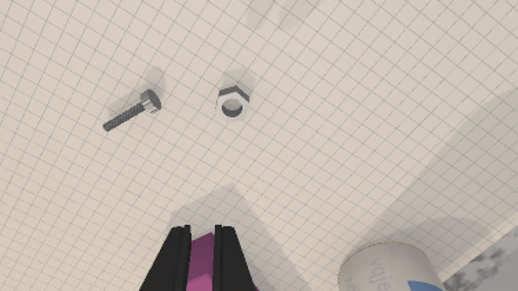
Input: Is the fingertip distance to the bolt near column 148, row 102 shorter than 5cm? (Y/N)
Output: N
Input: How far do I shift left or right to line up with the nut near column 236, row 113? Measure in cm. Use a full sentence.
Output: With respect to the gripper tips, the lateral displacement of the nut near column 236, row 113 is 1.4cm to the right.
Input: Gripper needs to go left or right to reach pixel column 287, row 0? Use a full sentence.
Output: The lateral correction needed for pixel column 287, row 0 is to the right.
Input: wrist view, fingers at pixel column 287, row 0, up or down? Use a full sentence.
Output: The gripper, to aim squarely at pixel column 287, row 0, must move in the image up.
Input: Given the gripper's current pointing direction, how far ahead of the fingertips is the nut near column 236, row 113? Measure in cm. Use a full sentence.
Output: The approach depth from the fingertips to the nut near column 236, row 113 is about 12.1cm.
